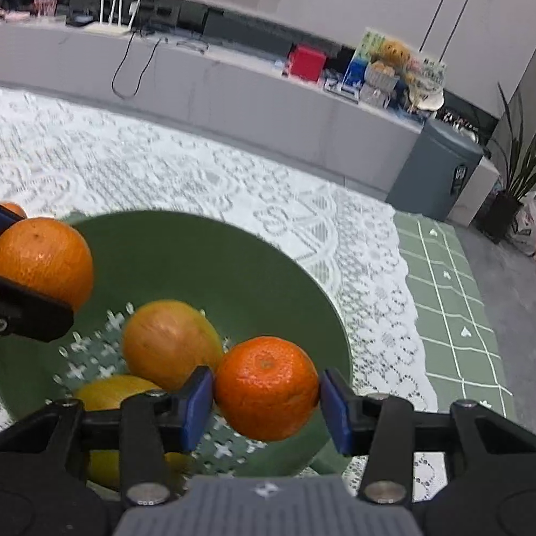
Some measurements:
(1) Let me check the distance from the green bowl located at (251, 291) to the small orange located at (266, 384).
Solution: approx. 5.9 inches
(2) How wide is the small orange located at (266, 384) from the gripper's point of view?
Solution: approx. 1.5 inches
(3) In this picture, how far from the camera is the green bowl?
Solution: approx. 11.2 inches
